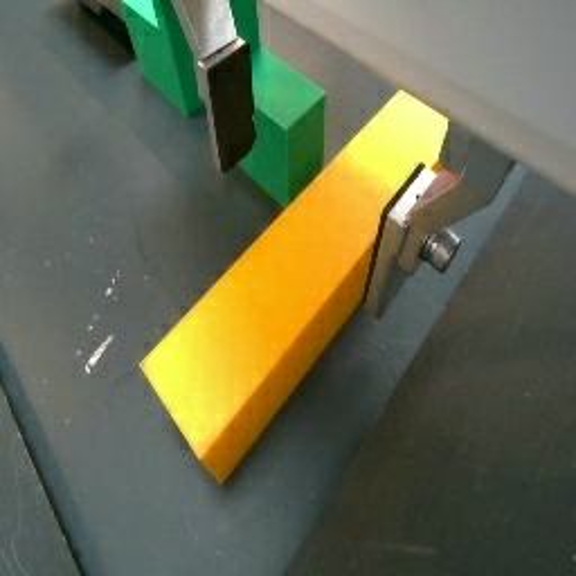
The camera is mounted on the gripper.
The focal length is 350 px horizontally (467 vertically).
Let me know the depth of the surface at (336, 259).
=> about 0.147 metres
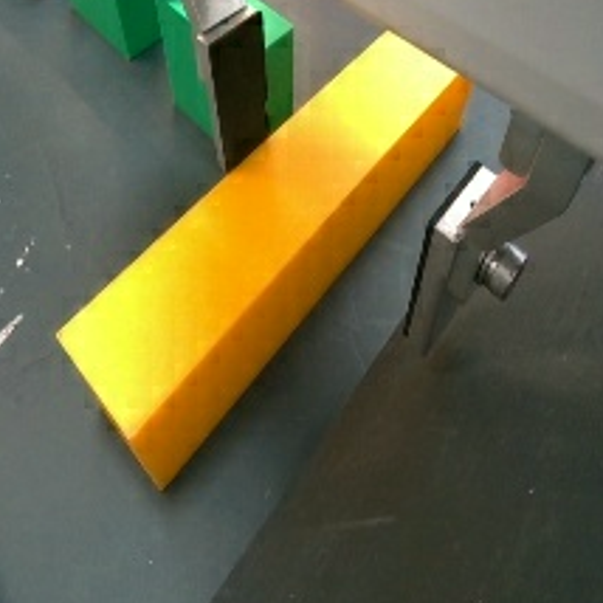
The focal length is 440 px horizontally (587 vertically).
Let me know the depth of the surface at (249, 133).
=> about 0.165 metres
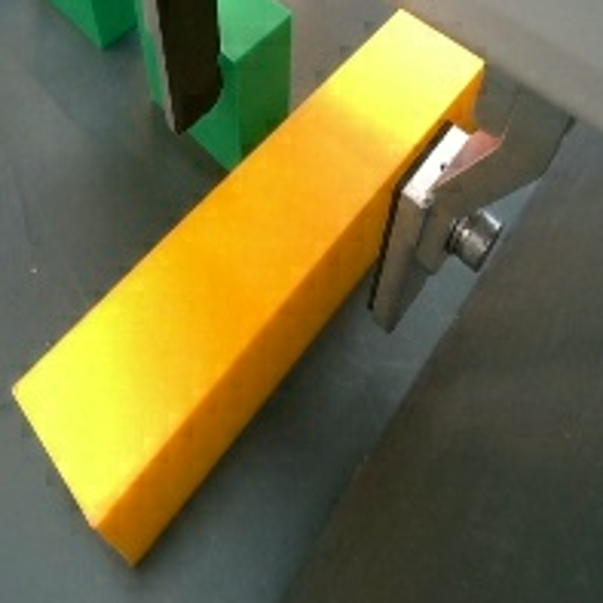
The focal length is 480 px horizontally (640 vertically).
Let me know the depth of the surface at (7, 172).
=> about 0.194 metres
